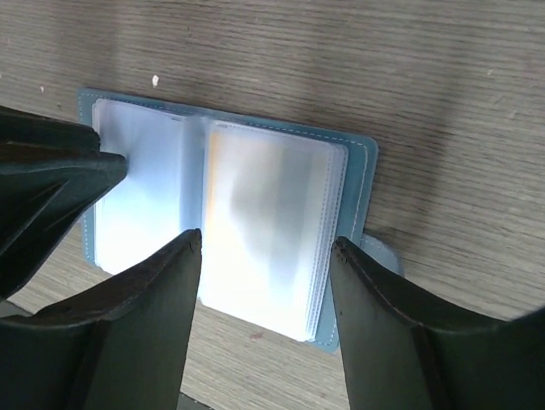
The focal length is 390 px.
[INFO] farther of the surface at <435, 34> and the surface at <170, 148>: surface at <170, 148>
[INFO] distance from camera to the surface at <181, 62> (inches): 6.8
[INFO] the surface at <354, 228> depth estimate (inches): 6.4
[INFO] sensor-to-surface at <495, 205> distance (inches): 5.5
